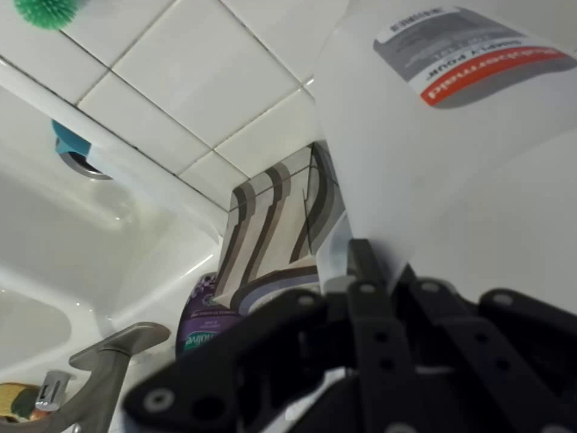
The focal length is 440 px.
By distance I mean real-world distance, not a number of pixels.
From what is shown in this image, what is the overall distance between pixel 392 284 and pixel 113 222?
720mm

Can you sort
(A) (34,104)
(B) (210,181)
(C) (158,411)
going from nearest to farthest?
(C) (158,411) < (A) (34,104) < (B) (210,181)

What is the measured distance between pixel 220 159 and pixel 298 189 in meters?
0.089

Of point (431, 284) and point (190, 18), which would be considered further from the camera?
point (190, 18)

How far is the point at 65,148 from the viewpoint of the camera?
0.587m

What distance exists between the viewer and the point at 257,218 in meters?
0.409

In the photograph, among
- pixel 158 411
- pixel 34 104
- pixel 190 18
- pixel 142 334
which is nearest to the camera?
pixel 158 411

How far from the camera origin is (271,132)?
0.399 meters

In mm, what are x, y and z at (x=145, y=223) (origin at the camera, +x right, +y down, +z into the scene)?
(-247, 12, 764)

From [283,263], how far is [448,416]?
10.74 inches

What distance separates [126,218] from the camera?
2.557 ft

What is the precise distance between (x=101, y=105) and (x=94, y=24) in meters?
0.072

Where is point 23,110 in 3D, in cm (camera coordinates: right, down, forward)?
(-35.6, -14.3, 60.0)

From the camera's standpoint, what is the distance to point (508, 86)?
0.139m

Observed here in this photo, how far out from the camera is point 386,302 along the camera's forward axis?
12.0cm

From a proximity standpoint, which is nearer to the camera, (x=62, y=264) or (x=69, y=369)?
(x=62, y=264)

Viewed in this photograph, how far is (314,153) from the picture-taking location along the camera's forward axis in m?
0.396

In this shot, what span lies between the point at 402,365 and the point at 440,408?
1.0cm

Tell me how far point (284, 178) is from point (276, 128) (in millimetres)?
46

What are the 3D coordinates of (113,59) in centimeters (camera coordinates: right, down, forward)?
(-13.7, -12.3, 34.8)

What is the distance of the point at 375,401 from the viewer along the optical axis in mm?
76

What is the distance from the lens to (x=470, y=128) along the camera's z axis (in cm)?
13.8

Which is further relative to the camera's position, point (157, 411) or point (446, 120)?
point (446, 120)
